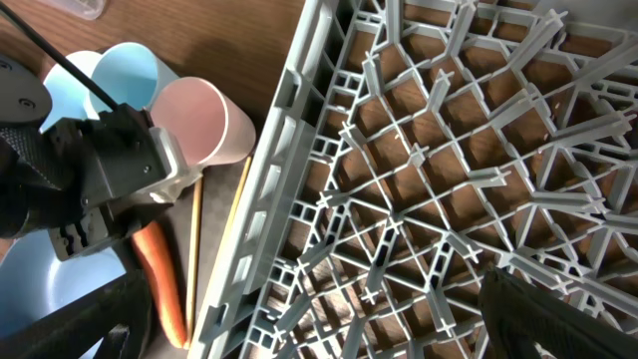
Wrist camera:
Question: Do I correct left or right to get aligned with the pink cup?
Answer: Left.

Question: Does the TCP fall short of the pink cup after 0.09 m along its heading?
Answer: Yes.

